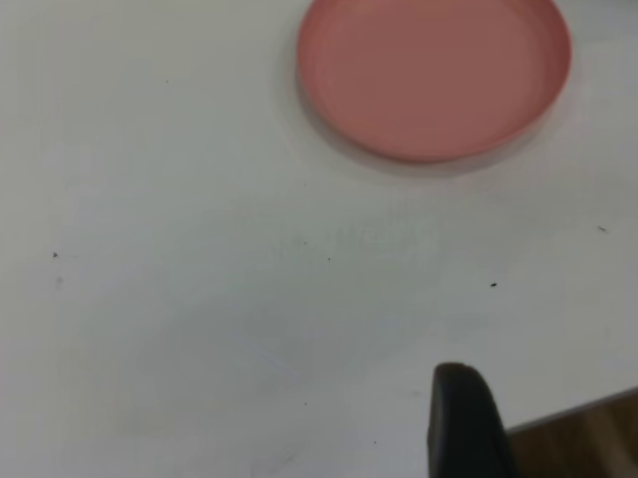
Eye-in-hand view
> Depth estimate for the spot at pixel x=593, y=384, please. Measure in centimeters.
42.5 centimeters.
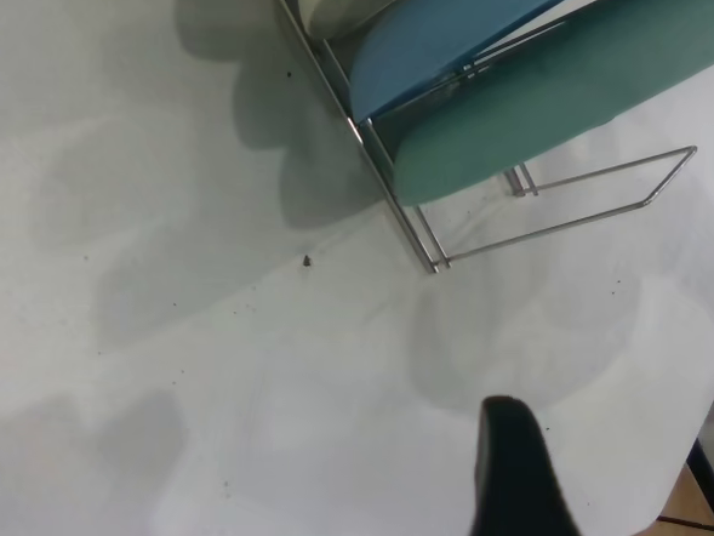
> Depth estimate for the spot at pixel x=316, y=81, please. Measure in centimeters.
32.4 centimeters.
